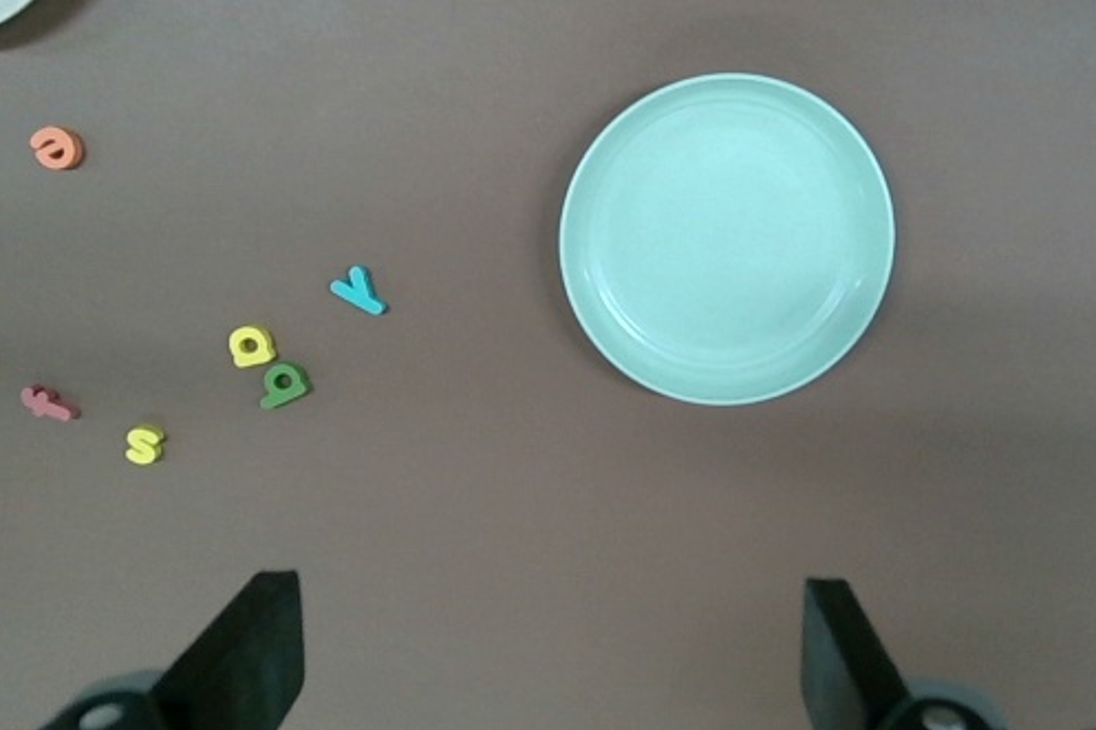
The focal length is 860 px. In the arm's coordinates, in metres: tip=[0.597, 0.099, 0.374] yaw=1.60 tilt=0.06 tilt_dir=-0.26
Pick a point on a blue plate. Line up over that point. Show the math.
Blue plate: pixel (726, 215)
Going straight down, the gripper lands at: (602, 281)
Offset right in the image ≈ 0.076 m
Offset up in the image ≈ 0.041 m
Image right, in the arm's axes = (cos(yaw), sin(yaw)) = (cos(1.60), sin(1.60)) = (-0.029, 1.000)
Image up, in the arm's axes = (-sin(yaw), cos(yaw)) = (-1.000, -0.029)
Move = offset right · image right + offset up · image up = 0.076 · (-0.029, 1.000) + 0.041 · (-1.000, -0.029) = (-0.043, 0.075) m
Target = tip + move = (0.597, 0.099) + (-0.043, 0.075) = (0.554, 0.174) m
Distance to move = √((-0.043)² + 0.075²) = 0.086 m
Lined up already (within 0.02 m)? 0.086 ≥ 0.02, so no
